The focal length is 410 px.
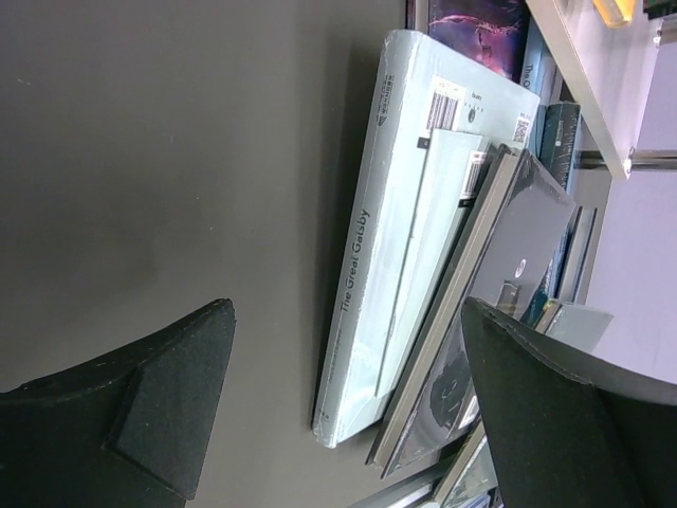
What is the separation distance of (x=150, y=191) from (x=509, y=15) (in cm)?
28.3

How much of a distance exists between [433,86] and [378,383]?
166mm

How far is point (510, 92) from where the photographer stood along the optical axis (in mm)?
247

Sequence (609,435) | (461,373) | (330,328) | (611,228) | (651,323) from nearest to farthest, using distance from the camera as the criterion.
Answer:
(609,435)
(330,328)
(461,373)
(651,323)
(611,228)

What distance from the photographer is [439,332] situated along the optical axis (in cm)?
25.0

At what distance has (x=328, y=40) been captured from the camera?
0.671 ft

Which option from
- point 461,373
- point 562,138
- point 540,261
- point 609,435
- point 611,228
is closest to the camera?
point 609,435

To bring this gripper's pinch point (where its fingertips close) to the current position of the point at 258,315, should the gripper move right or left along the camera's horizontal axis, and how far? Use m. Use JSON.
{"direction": "left", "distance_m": 0.043}

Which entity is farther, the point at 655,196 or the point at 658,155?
the point at 655,196

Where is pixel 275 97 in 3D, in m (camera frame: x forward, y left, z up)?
(0.188, 0.031, 0.071)

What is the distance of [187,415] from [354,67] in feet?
0.617

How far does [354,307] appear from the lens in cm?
21.1

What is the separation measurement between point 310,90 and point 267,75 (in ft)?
0.085

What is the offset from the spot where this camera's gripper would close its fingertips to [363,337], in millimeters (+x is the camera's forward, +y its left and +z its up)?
(70, -9, -25)

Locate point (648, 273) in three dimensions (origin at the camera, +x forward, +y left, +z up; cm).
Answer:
(74.6, -55.7, -3.4)

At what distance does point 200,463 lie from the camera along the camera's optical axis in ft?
0.383

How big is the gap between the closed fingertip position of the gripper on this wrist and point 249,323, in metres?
0.069

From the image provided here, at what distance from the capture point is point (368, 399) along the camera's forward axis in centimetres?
24.6

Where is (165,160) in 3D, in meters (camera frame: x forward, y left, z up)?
(0.157, 0.068, 0.036)

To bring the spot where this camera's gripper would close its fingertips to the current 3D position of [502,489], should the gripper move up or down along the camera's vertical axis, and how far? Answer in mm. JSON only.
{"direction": "down", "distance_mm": 44}

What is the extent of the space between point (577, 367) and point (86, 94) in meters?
0.160

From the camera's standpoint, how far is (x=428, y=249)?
23.4 cm

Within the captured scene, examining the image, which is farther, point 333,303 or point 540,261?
point 540,261

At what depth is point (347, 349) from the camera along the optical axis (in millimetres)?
218

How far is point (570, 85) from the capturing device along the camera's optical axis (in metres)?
0.326

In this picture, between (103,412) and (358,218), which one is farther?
(358,218)
